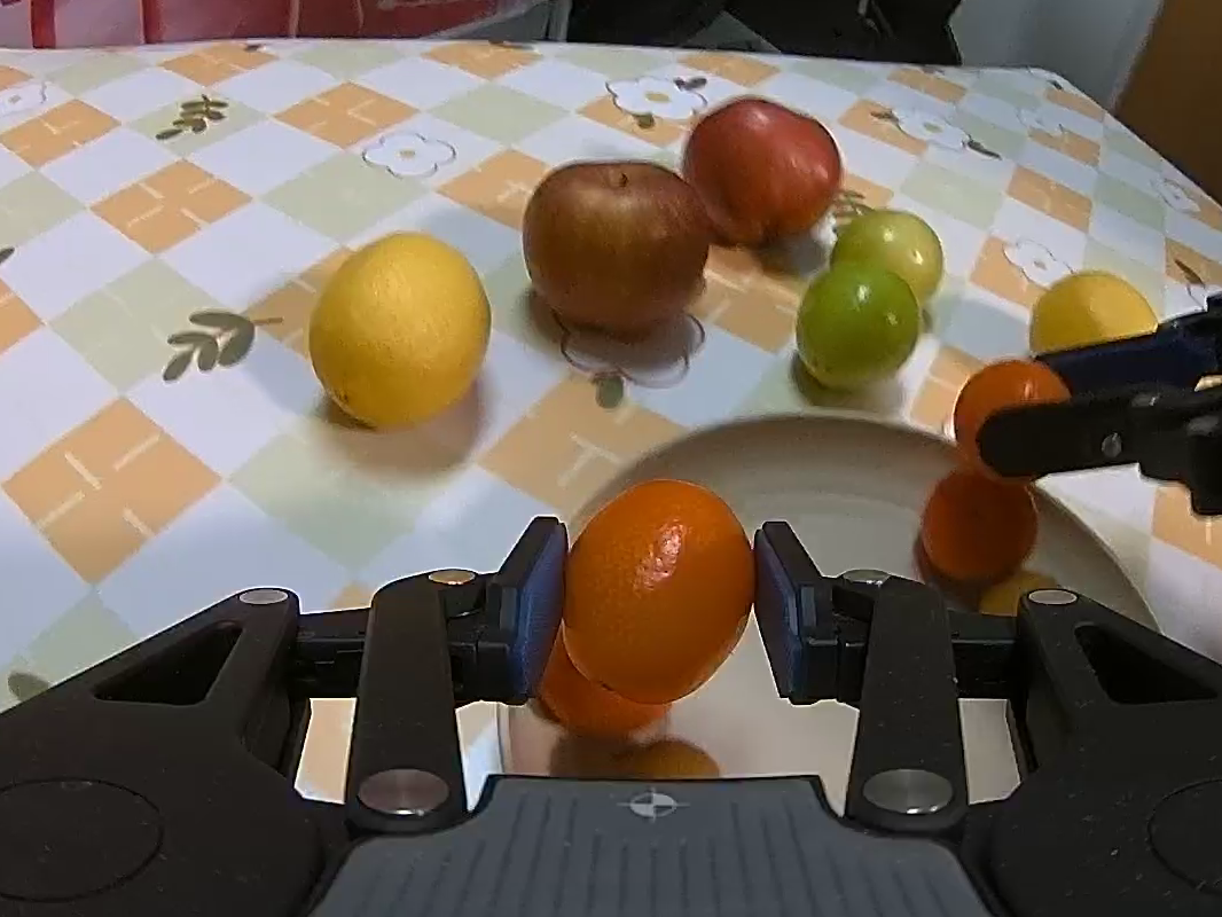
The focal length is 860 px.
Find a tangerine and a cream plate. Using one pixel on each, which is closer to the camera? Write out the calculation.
Tangerine: pixel (658, 589), depth ~ 14.1 cm
Cream plate: pixel (822, 469), depth ~ 26.9 cm
Comparison: 14.1 < 26.9
Answer: tangerine
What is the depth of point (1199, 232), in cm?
50.4
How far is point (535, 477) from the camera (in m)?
0.264
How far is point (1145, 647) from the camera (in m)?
0.081
